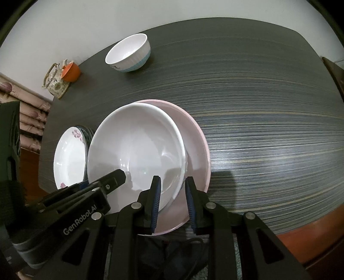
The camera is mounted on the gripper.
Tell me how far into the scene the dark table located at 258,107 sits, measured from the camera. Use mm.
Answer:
Approx. 174 mm.
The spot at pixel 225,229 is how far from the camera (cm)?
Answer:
Approx. 5.3 cm.
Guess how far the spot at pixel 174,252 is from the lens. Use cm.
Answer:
Approx. 16.9 cm.
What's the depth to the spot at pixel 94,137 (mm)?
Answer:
Approx. 128 mm.
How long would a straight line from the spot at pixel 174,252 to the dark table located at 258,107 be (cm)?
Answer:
Approx. 27.6 cm.
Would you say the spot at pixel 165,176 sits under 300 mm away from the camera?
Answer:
Yes.
